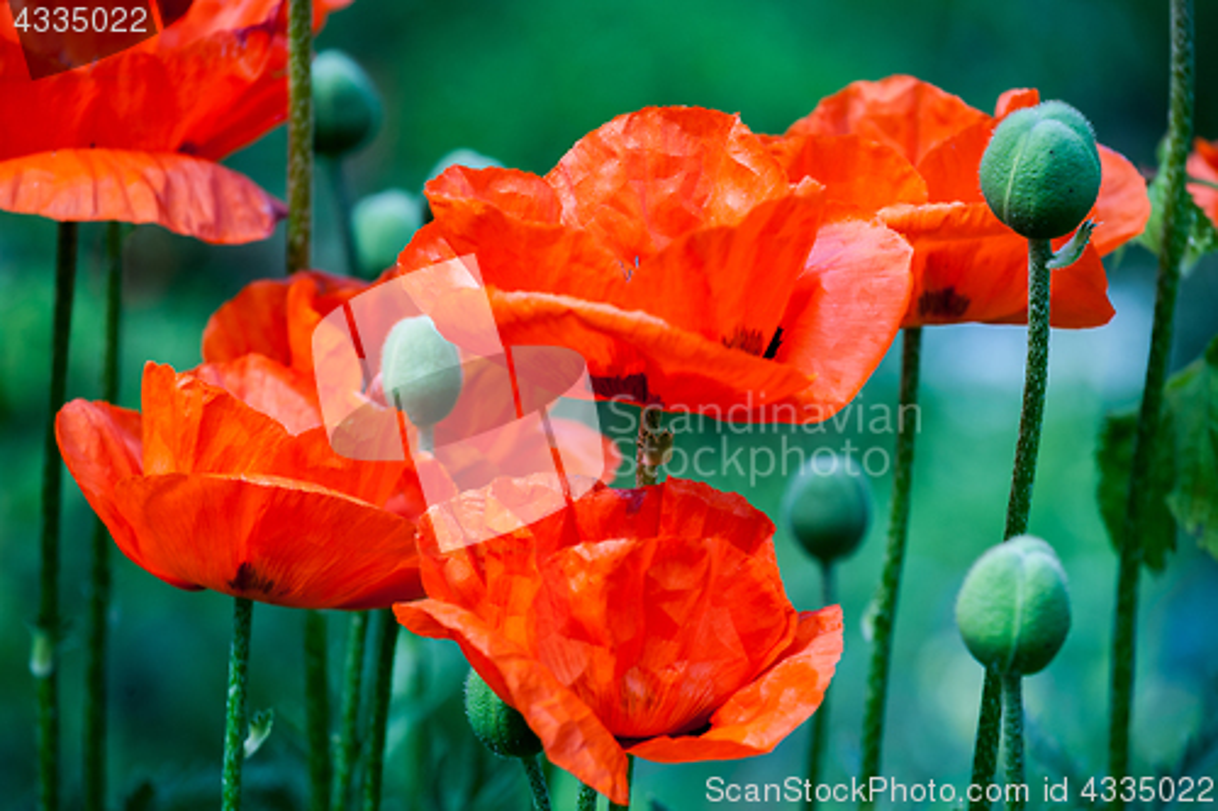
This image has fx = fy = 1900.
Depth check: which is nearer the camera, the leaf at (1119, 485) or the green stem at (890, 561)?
the green stem

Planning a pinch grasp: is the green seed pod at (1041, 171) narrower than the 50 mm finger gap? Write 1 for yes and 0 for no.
1

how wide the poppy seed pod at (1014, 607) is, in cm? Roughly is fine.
approx. 2 cm

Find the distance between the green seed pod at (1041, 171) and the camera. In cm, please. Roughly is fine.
approx. 38 cm

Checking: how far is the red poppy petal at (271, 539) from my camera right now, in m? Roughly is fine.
approx. 0.41 m

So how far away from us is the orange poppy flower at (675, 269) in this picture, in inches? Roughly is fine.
approx. 15 in

